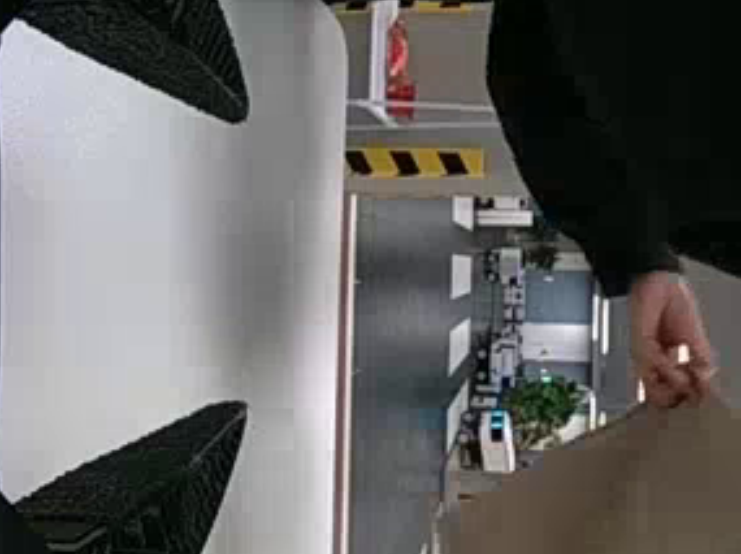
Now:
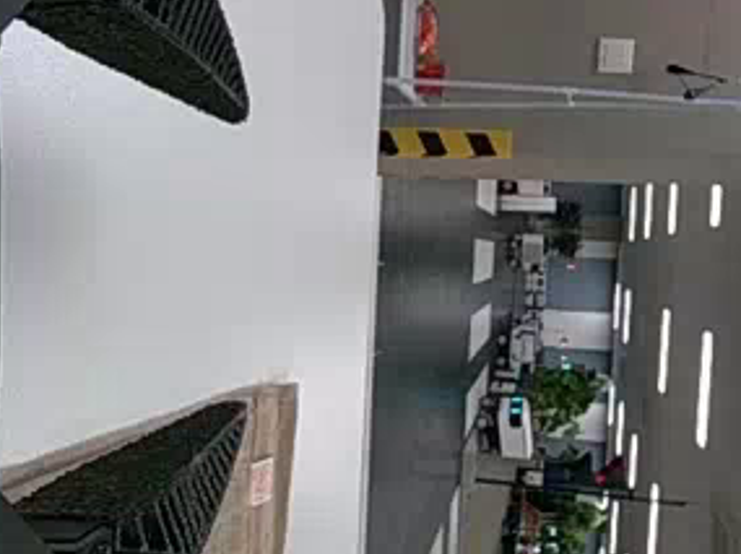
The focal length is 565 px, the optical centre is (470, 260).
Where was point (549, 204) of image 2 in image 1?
[526, 217]
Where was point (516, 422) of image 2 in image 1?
[497, 436]
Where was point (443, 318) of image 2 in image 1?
[422, 334]
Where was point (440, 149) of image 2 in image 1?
[413, 168]
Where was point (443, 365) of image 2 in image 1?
[422, 381]
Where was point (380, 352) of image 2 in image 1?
[359, 371]
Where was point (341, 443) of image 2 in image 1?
[311, 464]
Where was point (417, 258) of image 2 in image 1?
[393, 276]
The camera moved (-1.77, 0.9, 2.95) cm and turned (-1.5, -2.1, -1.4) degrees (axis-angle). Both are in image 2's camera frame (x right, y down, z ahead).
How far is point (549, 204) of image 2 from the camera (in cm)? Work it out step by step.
Match in image 1: (526, 217)
Lens distortion: small
With the camera's turn undone = (526, 217) rotated by (1.5, 2.1, 1.4) degrees = (548, 204)
Parallax in x = 548 - 549 = -1 px, too small to triangulate
Estimated depth ~ 947.2 cm
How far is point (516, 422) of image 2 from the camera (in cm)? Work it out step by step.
Match in image 1: (497, 436)
Lens distortion: small
With the camera's turn undone = (497, 436) rotated by (1.5, 2.1, 1.4) degrees = (513, 421)
Parallax in x = 513 - 516 = -3 px, too small to triangulate
Estimated depth ~ 749.5 cm
